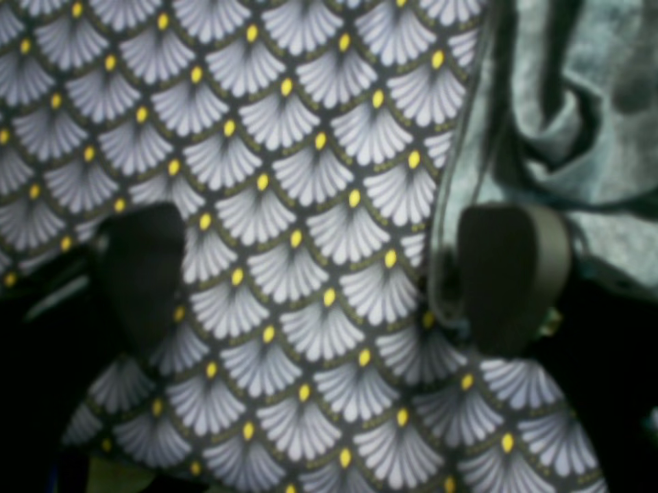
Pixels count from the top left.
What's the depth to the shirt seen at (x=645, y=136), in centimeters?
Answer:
Approximately 12.0 cm.
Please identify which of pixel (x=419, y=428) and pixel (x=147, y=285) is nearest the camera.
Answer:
Pixel (x=147, y=285) is closer.
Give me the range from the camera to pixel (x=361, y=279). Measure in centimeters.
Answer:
Estimated at 14.6 cm.
